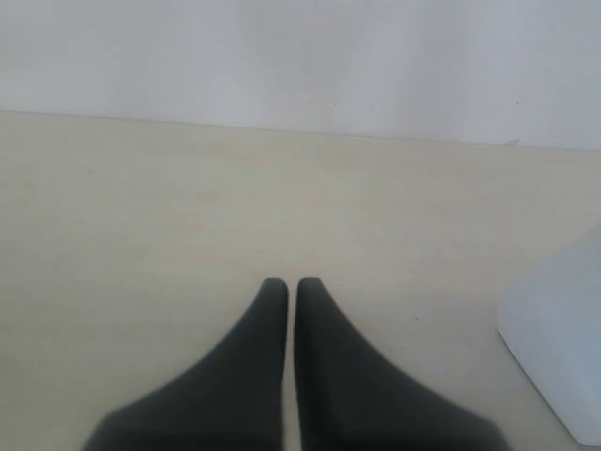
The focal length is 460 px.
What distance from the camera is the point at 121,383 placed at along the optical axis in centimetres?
31.0

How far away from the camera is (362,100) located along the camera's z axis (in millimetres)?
665

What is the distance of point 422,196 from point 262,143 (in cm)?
23.1

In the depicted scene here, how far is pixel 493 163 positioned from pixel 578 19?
21.0 cm

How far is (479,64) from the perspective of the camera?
0.640m

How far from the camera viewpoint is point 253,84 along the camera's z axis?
2.110 feet

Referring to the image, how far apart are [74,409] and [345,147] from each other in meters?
0.472

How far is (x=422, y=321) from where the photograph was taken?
1.243 feet

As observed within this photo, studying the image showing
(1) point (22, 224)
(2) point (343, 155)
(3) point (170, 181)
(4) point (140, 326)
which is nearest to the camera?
(4) point (140, 326)

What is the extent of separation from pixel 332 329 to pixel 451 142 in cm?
67.5

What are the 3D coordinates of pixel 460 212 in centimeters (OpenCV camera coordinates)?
(18.7, 0.9, 53.5)

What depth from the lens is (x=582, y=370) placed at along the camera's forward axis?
10.89 inches

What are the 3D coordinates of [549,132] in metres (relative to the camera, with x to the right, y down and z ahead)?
(0.379, -0.110, 0.706)

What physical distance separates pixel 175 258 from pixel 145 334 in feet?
0.294

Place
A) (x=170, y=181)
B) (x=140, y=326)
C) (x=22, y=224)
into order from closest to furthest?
1. (x=140, y=326)
2. (x=22, y=224)
3. (x=170, y=181)

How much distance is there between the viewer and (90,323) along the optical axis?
1.153 ft

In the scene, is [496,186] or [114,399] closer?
[114,399]

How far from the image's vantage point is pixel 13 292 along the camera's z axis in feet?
1.222

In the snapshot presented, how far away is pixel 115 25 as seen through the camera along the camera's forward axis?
592 millimetres

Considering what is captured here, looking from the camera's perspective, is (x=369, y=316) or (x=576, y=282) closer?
(x=576, y=282)

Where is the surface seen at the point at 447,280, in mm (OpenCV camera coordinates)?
(137, 70, 428)

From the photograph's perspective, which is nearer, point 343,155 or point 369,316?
point 369,316

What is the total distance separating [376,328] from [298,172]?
26.3 cm
